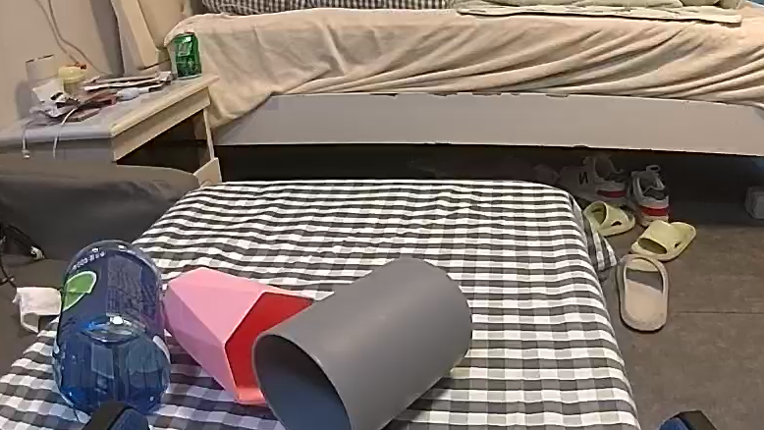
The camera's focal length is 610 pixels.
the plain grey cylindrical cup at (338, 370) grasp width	65 millimeters.
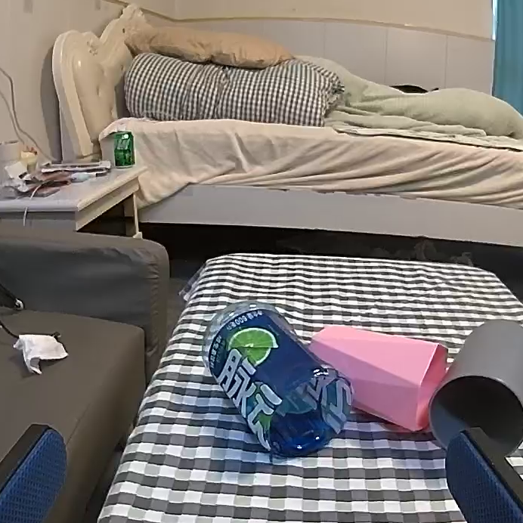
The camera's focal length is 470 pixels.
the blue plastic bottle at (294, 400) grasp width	59 millimeters.
